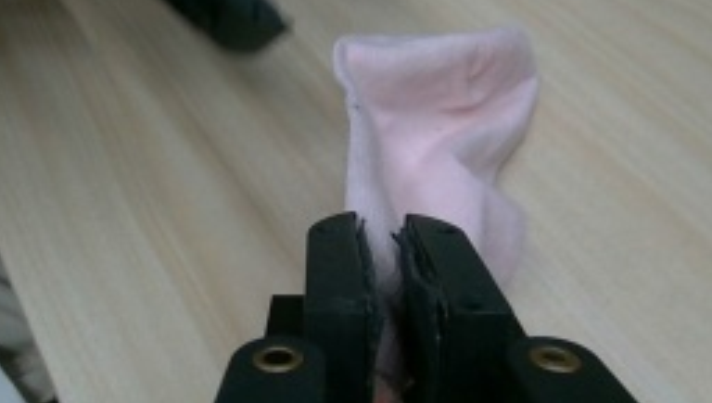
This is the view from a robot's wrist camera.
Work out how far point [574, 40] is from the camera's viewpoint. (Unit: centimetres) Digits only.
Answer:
24.2
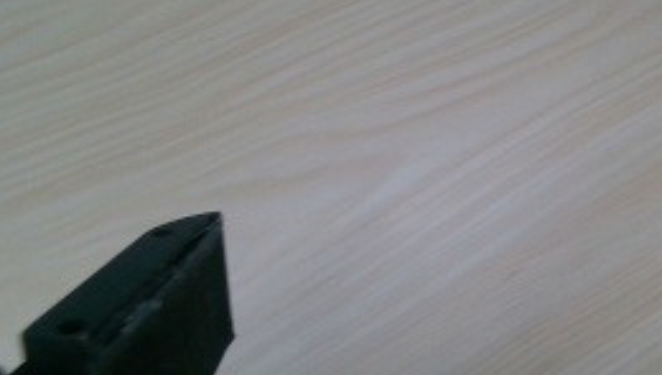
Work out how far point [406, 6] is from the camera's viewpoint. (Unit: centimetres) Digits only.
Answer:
24.7
